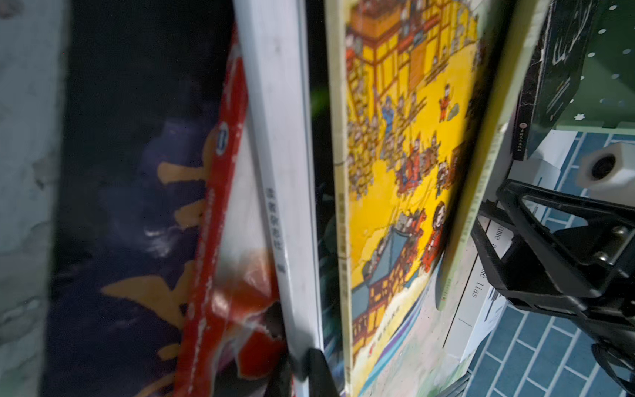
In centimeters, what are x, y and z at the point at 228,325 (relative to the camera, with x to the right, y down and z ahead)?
(-2.7, 3.6, 7.1)

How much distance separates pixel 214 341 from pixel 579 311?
21.1 centimetres

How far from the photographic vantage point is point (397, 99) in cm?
7.7

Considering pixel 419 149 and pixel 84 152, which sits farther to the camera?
pixel 419 149

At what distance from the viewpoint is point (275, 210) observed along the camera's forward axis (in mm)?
65

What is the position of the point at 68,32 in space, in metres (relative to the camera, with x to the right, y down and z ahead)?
(-0.047, -0.029, 0.046)

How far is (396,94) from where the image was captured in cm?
7.6

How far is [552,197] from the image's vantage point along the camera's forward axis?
17.8 cm

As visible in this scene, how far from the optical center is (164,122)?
0.058 metres

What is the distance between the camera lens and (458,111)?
0.363 ft

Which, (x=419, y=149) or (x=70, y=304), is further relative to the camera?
(x=419, y=149)

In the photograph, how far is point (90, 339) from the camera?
0.193 feet

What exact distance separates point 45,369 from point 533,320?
0.832 m

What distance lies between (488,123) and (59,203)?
15.9cm

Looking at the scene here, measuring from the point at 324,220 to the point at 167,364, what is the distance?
0.068 m

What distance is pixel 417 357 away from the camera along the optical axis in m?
0.311

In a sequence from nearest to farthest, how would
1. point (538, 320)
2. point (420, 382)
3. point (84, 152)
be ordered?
point (84, 152) → point (420, 382) → point (538, 320)
